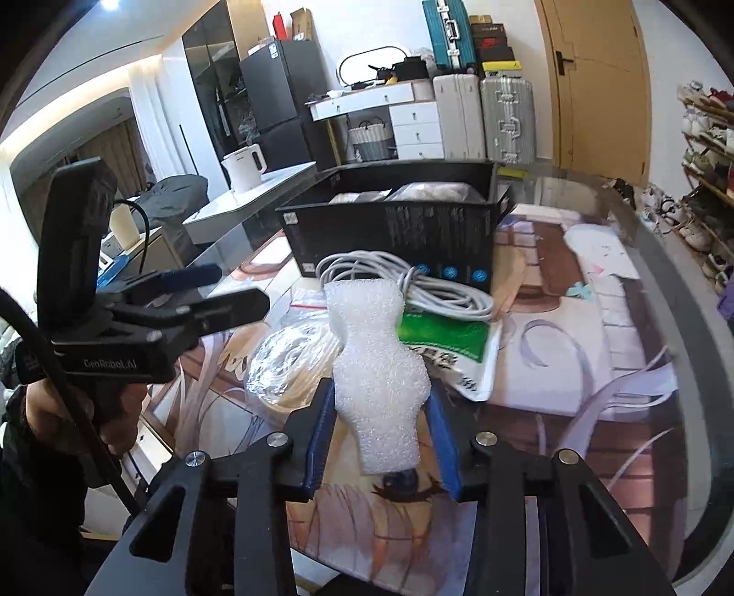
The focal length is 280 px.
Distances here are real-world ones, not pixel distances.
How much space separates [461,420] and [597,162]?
2.595 m

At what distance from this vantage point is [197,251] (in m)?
1.499

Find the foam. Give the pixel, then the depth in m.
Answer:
[374,362], 0.114 m

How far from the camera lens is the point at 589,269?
200 mm

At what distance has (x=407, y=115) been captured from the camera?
157.0 cm

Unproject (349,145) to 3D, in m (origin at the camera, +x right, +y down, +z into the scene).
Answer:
(-0.274, -1.499, 2.114)

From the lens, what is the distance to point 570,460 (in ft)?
0.198

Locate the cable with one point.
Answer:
(413,284)

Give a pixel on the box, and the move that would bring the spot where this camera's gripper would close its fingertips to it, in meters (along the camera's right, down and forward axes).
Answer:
[395, 229], offset (0.009, -0.098, 0.061)

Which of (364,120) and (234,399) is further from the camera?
(364,120)

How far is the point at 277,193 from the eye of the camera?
3.593ft

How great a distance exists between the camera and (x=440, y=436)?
0.288 feet

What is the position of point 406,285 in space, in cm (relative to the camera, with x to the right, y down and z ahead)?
(1.6, -2.1, 18.2)

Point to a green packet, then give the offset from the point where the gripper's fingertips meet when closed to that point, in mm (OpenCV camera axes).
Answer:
[445,335], offset (37, -26, 34)

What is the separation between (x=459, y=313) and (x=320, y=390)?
0.099 meters

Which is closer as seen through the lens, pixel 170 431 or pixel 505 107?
pixel 170 431

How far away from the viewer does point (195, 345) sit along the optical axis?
4.22 inches

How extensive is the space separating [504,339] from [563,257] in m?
0.124

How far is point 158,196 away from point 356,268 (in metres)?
2.131

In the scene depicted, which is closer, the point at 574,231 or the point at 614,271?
the point at 614,271

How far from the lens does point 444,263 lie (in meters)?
0.194
